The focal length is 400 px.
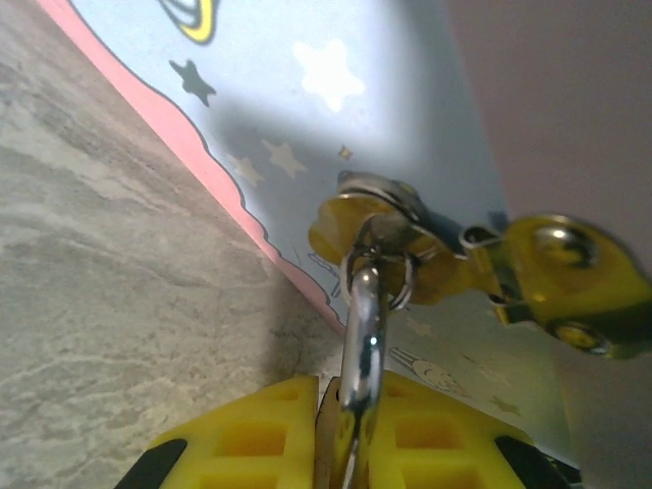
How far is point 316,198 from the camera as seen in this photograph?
0.064 metres

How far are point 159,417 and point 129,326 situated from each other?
21 mm

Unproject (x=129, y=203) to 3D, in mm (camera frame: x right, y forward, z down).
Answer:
(-35, 69, -7)

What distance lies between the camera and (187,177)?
7.5cm

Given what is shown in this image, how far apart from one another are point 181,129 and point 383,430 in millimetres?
60

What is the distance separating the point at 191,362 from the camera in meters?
0.081

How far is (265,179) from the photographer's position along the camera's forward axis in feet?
0.221

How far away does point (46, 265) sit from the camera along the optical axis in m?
0.061

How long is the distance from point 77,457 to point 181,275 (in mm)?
36

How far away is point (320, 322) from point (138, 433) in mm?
48

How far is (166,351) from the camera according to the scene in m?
0.077

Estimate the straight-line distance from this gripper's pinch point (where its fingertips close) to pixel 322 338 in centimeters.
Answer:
1.8

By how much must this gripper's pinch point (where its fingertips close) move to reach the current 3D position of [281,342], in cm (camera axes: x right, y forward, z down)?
(-1.3, 0.5, -1.1)

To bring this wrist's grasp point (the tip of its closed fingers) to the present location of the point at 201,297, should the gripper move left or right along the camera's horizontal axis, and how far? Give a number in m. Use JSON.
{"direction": "left", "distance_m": 0.028}

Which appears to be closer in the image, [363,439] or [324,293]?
[363,439]

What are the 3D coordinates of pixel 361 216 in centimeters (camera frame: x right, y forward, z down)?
(0.4, 5.8, -0.4)

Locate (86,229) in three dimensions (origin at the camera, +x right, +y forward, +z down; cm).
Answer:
(-4.0, 6.4, -0.3)

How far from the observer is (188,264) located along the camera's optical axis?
78 millimetres

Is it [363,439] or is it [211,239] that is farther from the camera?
[211,239]

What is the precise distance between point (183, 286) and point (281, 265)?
0.073ft

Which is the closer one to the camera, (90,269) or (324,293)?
(90,269)

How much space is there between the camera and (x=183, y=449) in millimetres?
60

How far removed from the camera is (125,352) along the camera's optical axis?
7.2cm

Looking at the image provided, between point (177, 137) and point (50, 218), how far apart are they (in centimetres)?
2.4
